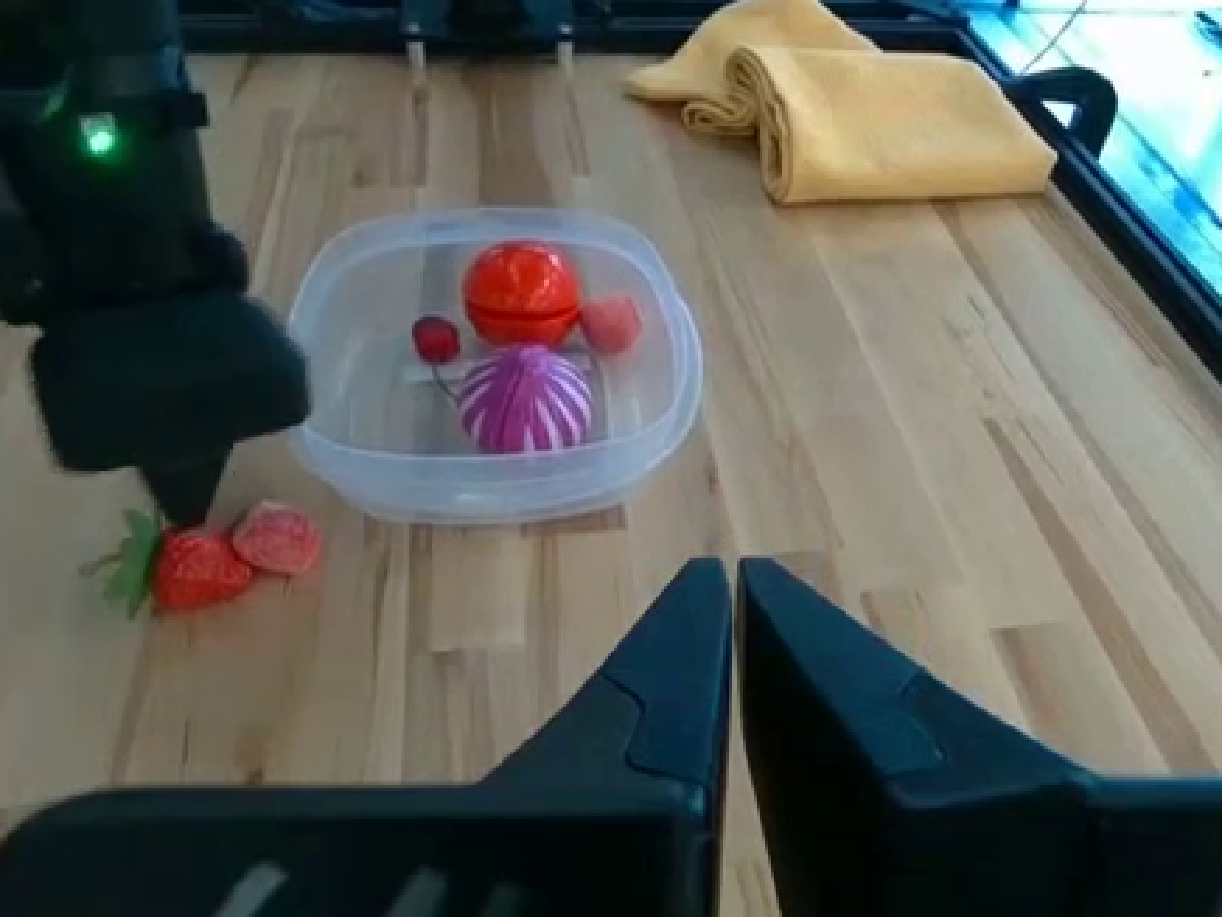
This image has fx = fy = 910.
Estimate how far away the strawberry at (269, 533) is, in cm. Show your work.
Physical span: about 3.1 cm
Endpoints: (242, 520), (315, 557)
Span in the image = sqrt((315 - 242)^2 + (557 - 520)^2) = 82 px
Depth = focal length * physical span / span in the image = 910 * 3.1 / 82 = 34.4 cm
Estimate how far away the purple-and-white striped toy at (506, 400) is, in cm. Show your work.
Physical span: about 5.5 cm
Endpoints: (460, 404), (588, 393)
Span in the image = sqrt((588 - 460)^2 + (404 - 393)^2) = 128 px
Depth = focal length * physical span / span in the image = 910 * 5.5 / 128 = 39.1 cm
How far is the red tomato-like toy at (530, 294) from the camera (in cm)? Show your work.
Physical span: about 5.4 cm
Endpoints: (463, 294), (578, 294)
Span in the image = 578 - 463 = 115 px
Depth = focal length * physical span / span in the image = 910 * 5.4 / 115 = 42.7 cm
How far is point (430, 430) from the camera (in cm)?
40.8
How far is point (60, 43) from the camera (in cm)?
19.5
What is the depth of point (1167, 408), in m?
0.457
